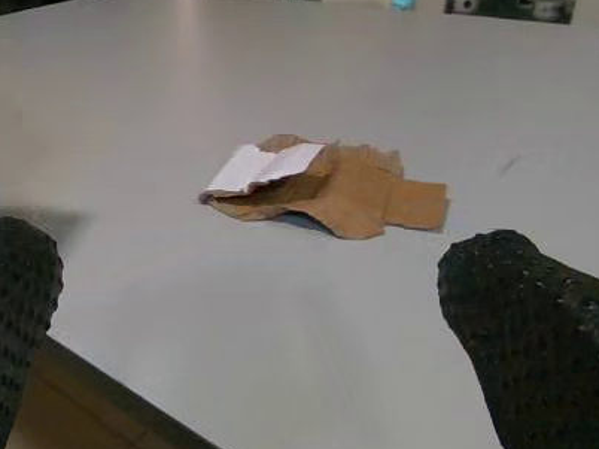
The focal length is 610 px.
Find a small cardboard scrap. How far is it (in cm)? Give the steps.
Location: (353, 190)
Edges: (224, 168), (446, 207)
Size in the image = √((446 - 224)² + (207 - 168)²) = 225 px
Real size ≈ 13.0 cm
Distance = focal length · real size / size in the image = 610 · 13.0 / 225 = 35.2 cm
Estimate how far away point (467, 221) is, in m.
0.31
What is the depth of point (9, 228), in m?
0.09
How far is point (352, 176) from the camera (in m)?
0.34
